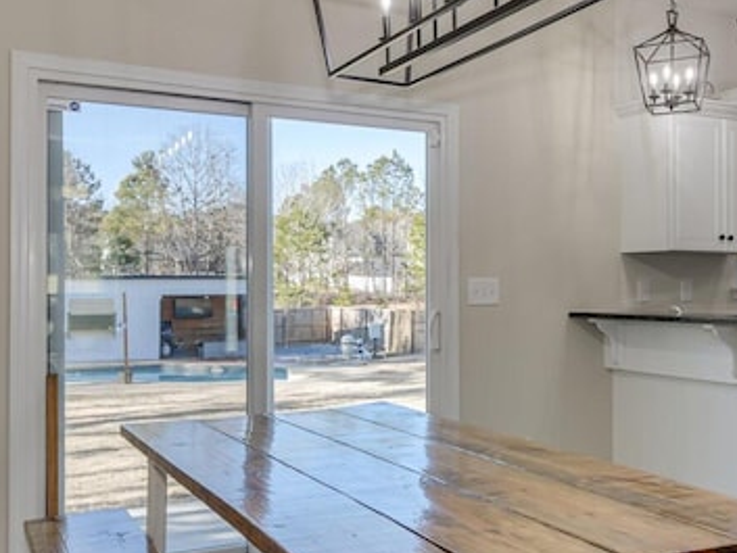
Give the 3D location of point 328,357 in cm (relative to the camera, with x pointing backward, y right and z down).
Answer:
(-402, -18, 37)

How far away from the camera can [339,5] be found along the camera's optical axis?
3918 mm

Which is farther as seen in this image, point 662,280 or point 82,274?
point 662,280

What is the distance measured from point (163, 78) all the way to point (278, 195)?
71 cm

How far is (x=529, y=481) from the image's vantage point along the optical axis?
191cm

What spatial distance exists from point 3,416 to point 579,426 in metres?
2.72

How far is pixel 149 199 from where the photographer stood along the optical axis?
368 cm

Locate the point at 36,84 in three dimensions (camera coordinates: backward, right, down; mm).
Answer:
(-3393, -1277, -745)

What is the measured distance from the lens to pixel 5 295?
333 cm

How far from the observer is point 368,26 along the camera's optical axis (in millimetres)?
3996

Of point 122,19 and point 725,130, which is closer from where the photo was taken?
point 122,19

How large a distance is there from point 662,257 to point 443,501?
3405 mm

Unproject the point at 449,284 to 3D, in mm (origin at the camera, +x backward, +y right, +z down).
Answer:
(-4152, 397, 39)

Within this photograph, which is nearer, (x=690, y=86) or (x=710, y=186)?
(x=690, y=86)

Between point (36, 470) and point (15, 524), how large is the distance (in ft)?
0.66

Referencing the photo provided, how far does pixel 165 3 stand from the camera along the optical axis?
3.58m

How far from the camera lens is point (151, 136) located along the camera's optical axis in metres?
3.67

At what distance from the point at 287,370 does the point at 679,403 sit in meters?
1.89

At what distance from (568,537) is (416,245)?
2765 millimetres

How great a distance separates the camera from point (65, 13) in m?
3.42

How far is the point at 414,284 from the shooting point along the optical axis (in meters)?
4.17
